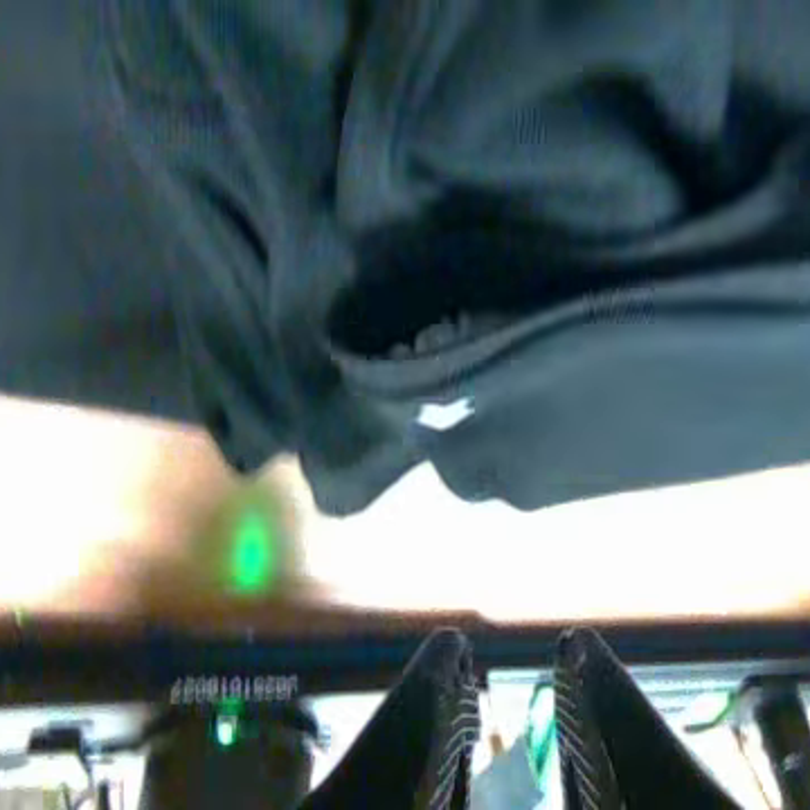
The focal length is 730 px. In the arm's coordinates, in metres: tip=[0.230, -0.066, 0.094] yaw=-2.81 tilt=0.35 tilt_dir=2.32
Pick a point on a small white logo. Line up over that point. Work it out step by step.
Small white logo: pixel (437, 415)
Going straight down, the gripper lands at: (465, 357)
Error right in the image ≈ -0.006 m
Error up in the image ≈ -0.016 m
Image right, in the arm's axes = (cos(yaw), sin(yaw)) = (cos(-2.81), sin(-2.81)) = (-0.946, -0.326)
Image up, in the arm's axes = (-sin(yaw), cos(yaw)) = (0.326, -0.946)
Move = error right × image right + error up × image up = -0.006 × (-0.946, -0.326) + (-0.016) × (0.326, -0.946) = (0.000, 0.017) m
New position = tip + move = (0.230, -0.066) + (0.000, 0.017) = (0.230, -0.049) m
Length of the move = √(0.000² + 0.017²) = 0.017 m
Lined up already (within 0.02 m)? 0.017 < 0.02, so yes
